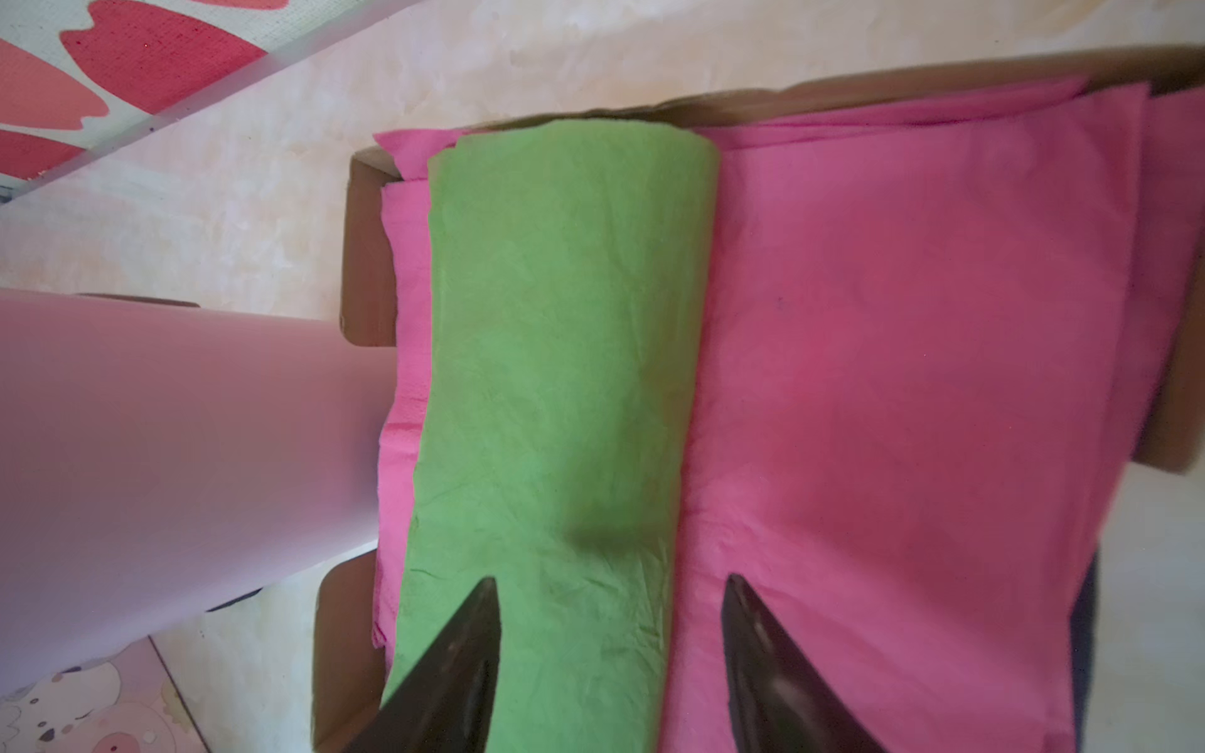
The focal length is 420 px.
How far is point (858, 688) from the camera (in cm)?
10.0
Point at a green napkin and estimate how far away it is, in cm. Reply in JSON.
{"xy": [571, 208], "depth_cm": 10.5}
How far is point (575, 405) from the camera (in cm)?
10.5
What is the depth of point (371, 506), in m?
0.180
